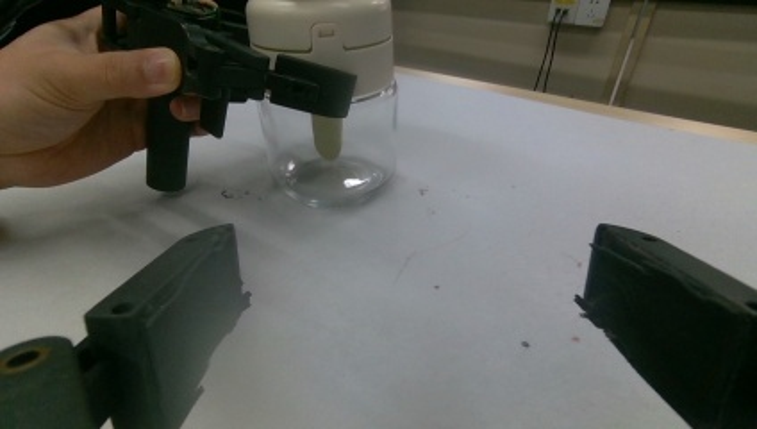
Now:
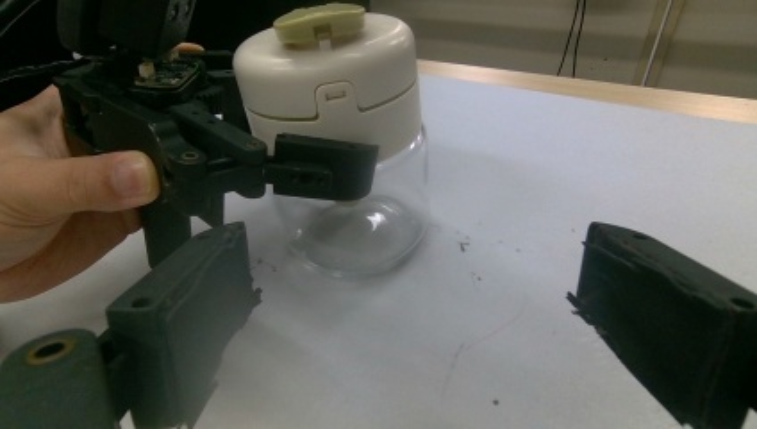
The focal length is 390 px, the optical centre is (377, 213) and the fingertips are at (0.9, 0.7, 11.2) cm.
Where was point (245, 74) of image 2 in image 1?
[255, 12]
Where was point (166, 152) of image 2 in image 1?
[194, 43]
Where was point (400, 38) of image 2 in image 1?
[380, 2]
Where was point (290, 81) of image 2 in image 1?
[291, 19]
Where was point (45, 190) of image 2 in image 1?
[87, 71]
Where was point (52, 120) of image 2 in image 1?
[89, 34]
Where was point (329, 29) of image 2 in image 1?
out of view
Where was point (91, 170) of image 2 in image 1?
[127, 59]
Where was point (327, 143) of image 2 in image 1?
[318, 65]
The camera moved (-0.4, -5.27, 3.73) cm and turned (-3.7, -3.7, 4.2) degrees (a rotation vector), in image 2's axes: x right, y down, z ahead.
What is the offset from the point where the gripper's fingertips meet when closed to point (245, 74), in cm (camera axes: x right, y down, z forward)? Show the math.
Same point in image 1: (255, 12)
Lens distortion: small
Corrected for the turn = (255, 12) rotated by (3.7, 3.7, -4.2) degrees = (263, -8)
Parallax in y = -8 - 74 = -82 px
Pixels from centre = -8 - 213 = -221 px
Depth = (focal length * move down - pixels from centre * move ahead) / parallax = (390 * (-5.27) - (-221) * 3.73) / (-82) = (-2055.3 - (-824.33)) / (-82) = -1230.97 / (-82) = 15.0 cm
Right of the camera = (x - centre x) * depth / focal length = (245 - 377) * 15.0 / 390 = -5.1 cm
Down from the camera = (y - centre y) * depth / focal length = (74 - 213) * 15.0 / 390 = -5.3 cm
Offset = (right, down, depth) - fingertips = (-5.1, -5.3, 15.0) - (0.9, 0.7, 11.2) = (-6.0, -6.0, 3.8) cm
Between the fingers? no
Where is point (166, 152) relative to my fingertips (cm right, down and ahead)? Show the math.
Same point in image 1: (194, 43)
Lens distortion: small
Corrected for the turn = (194, 43) rotated by (3.7, 3.7, -4.2) degrees = (206, 31)
Parallax in y = 31 - 152 = -121 px
Pixels from centre = 31 - 213 = -182 px
Depth = (focal length * move down - pixels from centre * move ahead) / parallax = (390 * (-5.27) - (-182) * 3.73) / (-121) = (-2055.3 - (-678.86)) / (-121) = -1376.44 / (-121) = 11.4 cm
Right of the camera = (x - centre x) * depth / focal length = (166 - 377) * 11.4 / 390 = -6.2 cm
Down from the camera = (y - centre y) * depth / focal length = (152 - 213) * 11.4 / 390 = -1.8 cm
Offset = (right, down, depth) - fingertips = (-6.2, -1.8, 11.4) - (0.9, 0.7, 11.2) = (-7.1, -2.5, 0.2) cm
Between the fingers? no
